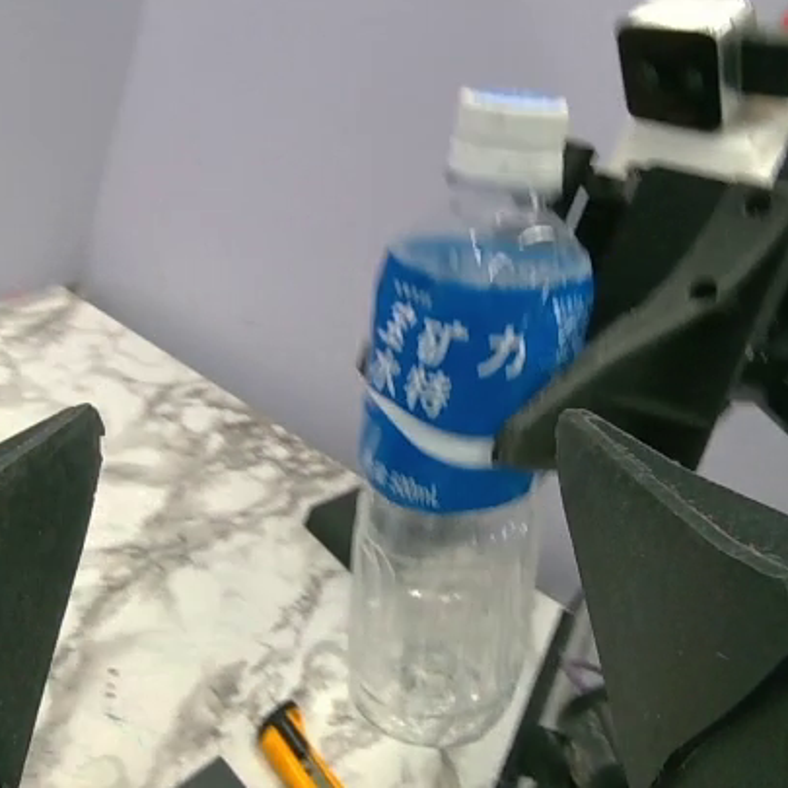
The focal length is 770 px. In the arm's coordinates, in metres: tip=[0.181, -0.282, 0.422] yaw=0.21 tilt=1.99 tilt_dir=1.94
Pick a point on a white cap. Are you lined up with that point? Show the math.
White cap: pixel (508, 137)
Going straight down, the gripper lands: below the picture
Gap right in the picture ≈ 0.027 m
Gap up in the picture ≈ 0.071 m
Picture right, in the arm's axes = (cos(yaw), sin(yaw)) = (cos(0.21), sin(0.21)) = (0.978, 0.208)
Picture up, in the arm's axes = (-sin(yaw), cos(yaw)) = (-0.208, 0.978)
Move = gap right * picture right + gap up * picture up = 0.027 * (0.978, 0.208) + 0.071 * (-0.208, 0.978) = (0.012, 0.075) m
Target = tip + move = (0.181, -0.282) + (0.012, 0.075) = (0.193, -0.207) m
Length of the move = sqrt(0.012^2 + 0.075^2) = 0.076 m
Lined up (within 0.02 m)? 0.076 >= 0.02, so no
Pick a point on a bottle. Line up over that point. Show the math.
Bottle: pixel (483, 296)
Going straight down, the gripper lands: below the picture
Gap right in the picture ≈ 0.033 m
Gap up in the picture ≈ 0.055 m
Picture right, in the arm's axes = (cos(yaw), sin(yaw)) = (cos(0.21), sin(0.21)) = (0.978, 0.208)
Picture up, in the arm's axes = (-sin(yaw), cos(yaw)) = (-0.208, 0.978)
Move = gap right * picture right + gap up * picture up = 0.033 * (0.978, 0.208) + 0.055 * (-0.208, 0.978) = (0.021, 0.061) m
Target = tip + move = (0.181, -0.282) + (0.021, 0.061) = (0.202, -0.221) m
Length of the move = sqrt(0.021^2 + 0.061^2) = 0.065 m
Lined up to begin with (within 0.02 m)? 0.065 >= 0.02, so no
